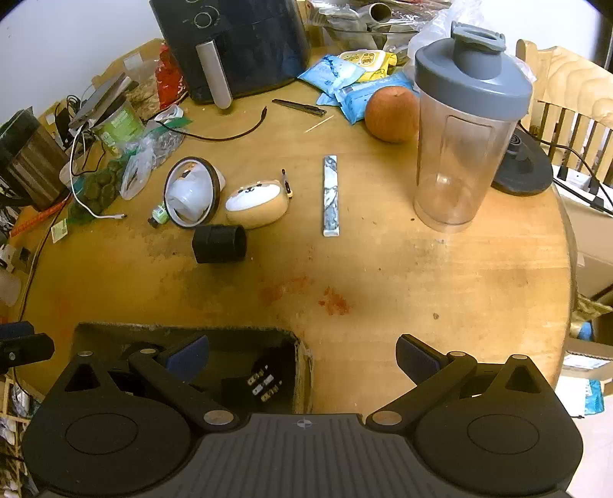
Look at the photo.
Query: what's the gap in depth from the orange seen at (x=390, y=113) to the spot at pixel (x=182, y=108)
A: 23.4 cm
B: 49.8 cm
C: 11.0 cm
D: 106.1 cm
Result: A
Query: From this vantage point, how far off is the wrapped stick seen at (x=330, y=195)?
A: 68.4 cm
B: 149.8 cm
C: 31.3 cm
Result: C
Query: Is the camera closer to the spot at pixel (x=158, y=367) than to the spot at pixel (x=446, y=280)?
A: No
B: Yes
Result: B
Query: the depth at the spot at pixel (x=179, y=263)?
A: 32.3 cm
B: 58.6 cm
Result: A
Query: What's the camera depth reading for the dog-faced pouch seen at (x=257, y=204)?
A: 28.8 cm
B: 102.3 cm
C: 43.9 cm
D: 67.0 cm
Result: A
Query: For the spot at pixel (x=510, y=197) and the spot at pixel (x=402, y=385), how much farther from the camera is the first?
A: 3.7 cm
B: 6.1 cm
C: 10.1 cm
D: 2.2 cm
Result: B
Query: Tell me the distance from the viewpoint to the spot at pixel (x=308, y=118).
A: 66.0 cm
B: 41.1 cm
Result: B
